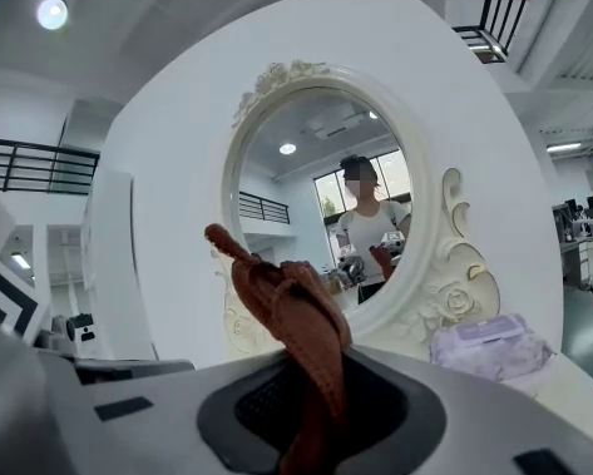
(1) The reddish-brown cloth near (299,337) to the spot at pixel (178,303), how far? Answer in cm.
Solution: around 79.2 cm
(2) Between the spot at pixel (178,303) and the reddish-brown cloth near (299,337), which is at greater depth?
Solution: the spot at pixel (178,303)
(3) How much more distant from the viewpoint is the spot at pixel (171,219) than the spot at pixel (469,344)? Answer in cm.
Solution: around 56.1 cm
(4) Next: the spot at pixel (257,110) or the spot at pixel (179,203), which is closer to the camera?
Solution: the spot at pixel (257,110)
